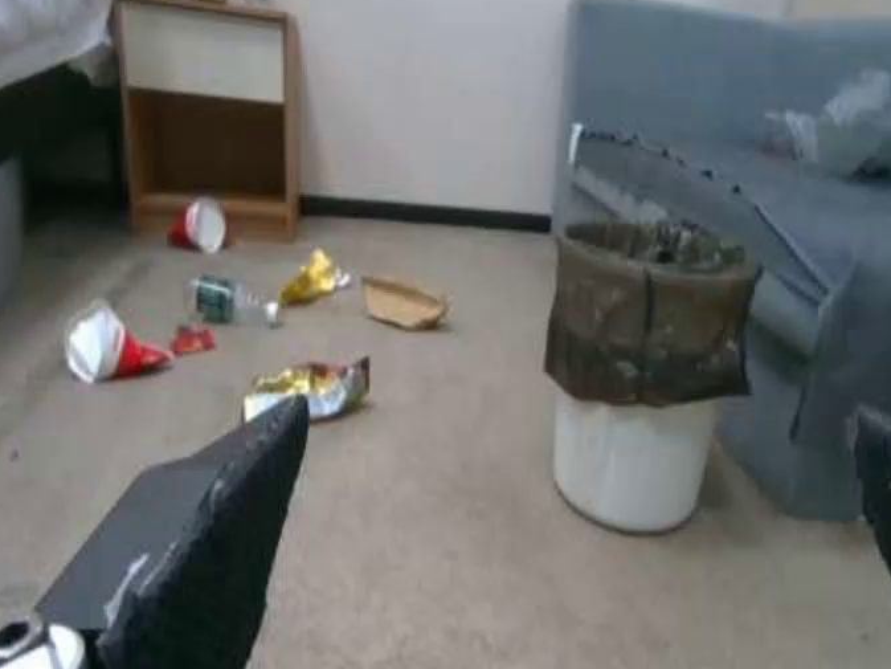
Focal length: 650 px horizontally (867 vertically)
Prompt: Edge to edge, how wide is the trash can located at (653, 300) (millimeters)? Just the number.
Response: 239

